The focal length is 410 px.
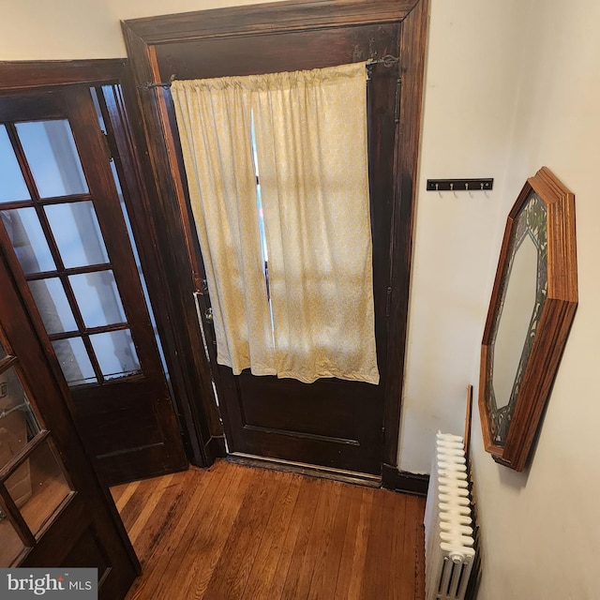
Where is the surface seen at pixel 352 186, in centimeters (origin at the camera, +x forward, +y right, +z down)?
(155, 20, -43)

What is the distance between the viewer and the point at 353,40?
4.57 ft

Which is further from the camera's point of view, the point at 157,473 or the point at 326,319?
the point at 157,473

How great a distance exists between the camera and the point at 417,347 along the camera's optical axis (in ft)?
5.99

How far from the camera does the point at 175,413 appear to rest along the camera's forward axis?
88.7 inches

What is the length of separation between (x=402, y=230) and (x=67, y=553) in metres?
1.71

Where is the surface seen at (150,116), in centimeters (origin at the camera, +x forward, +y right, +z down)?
(166, -61, -74)

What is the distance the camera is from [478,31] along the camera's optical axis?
1284 mm

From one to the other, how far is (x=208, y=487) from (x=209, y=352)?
0.81 metres

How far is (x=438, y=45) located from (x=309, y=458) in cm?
206

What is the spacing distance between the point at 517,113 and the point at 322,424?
5.45 feet

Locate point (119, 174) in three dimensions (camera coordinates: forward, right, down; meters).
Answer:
(1.73, -0.76, -0.53)

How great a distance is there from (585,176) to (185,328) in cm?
177

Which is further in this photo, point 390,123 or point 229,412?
point 229,412

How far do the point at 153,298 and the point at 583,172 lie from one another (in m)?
1.73

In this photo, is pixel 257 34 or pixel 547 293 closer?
pixel 547 293

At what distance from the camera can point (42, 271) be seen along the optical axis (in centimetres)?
180

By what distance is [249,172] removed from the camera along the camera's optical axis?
162 cm

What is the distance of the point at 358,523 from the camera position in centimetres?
208

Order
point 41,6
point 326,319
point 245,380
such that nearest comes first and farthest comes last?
point 41,6 → point 326,319 → point 245,380

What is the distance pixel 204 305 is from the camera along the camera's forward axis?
2037mm

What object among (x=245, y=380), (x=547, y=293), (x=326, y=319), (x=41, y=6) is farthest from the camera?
(x=245, y=380)

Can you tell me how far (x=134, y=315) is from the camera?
1.96 metres
